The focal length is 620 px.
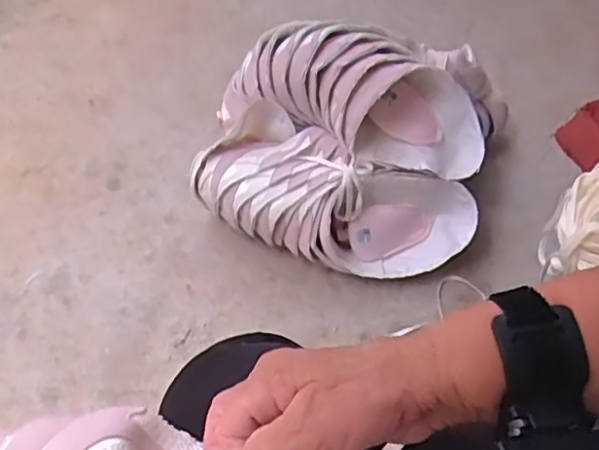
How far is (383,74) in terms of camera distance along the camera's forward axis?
87.0 cm

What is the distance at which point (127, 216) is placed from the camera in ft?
3.484

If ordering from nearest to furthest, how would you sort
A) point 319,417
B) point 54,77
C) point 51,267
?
point 319,417, point 51,267, point 54,77

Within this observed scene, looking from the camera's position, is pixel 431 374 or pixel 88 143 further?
pixel 88 143

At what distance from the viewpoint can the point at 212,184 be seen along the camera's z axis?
911 millimetres

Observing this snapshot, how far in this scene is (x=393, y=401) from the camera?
0.264m

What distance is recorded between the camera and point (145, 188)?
1.099 m

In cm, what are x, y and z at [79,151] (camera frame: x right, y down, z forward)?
(-41.6, -13.9, 117.1)

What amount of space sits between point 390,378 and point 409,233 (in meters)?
0.667

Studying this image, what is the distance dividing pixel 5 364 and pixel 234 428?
0.724 meters

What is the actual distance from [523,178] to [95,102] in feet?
2.788

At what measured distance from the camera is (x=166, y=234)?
103.6 centimetres

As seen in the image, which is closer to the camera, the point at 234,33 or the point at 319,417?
the point at 319,417

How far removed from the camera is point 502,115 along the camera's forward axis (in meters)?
1.077

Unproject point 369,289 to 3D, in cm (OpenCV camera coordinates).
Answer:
(10.3, 9.5, 91.5)

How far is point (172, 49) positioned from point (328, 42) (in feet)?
1.927

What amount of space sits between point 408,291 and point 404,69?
0.322 meters

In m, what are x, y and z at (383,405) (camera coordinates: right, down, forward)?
(0.036, 0.077, 0.264)

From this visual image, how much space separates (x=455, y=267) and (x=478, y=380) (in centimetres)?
68.2

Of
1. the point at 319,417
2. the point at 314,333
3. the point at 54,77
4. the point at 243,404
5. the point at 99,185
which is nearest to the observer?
the point at 319,417

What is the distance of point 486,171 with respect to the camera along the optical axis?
3.533ft

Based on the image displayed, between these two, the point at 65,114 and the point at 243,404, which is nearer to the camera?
the point at 243,404

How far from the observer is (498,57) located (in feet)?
4.182
